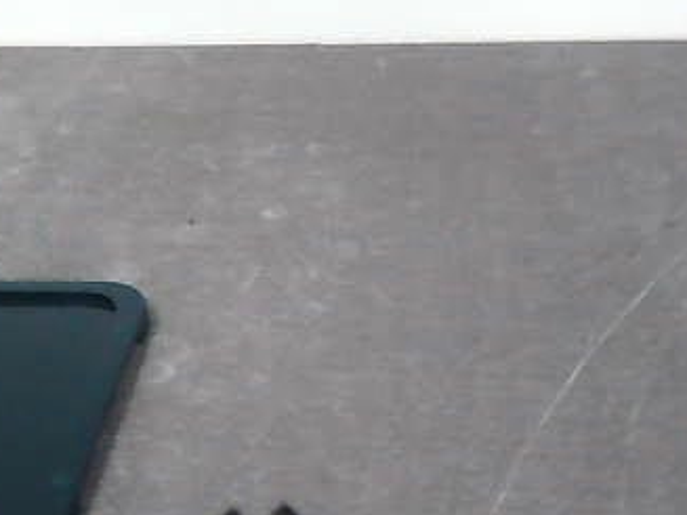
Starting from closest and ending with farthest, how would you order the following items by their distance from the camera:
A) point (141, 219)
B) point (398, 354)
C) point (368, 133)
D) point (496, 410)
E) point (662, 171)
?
1. point (496, 410)
2. point (398, 354)
3. point (141, 219)
4. point (662, 171)
5. point (368, 133)

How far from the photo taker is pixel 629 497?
300 mm

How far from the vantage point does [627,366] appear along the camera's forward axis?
361 mm

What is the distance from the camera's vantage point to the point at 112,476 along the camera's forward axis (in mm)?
303

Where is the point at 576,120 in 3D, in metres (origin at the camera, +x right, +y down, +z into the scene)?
(0.134, -0.079, 0.573)

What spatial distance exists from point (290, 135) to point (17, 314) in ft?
0.738

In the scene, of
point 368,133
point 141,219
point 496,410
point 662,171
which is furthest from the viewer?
point 368,133

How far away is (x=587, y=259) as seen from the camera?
0.432 metres

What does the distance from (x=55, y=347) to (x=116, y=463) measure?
73 millimetres

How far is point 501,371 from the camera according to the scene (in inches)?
14.11

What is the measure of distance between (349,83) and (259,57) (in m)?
0.082

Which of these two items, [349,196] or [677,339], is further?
[349,196]

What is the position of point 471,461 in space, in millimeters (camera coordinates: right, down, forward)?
(42, 67, 314)

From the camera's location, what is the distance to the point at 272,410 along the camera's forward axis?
33.4 centimetres

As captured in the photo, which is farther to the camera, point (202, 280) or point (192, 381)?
point (202, 280)

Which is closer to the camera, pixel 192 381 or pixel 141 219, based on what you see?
pixel 192 381

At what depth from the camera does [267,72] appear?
2.141 feet

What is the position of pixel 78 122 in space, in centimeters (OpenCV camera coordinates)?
(-16.3, -8.3, 57.6)

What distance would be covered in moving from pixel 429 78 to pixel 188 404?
1.204 feet

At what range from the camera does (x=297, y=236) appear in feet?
1.478

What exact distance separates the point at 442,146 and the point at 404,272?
0.142 meters

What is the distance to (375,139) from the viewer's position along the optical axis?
21.72 inches

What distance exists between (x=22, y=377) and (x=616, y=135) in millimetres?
361
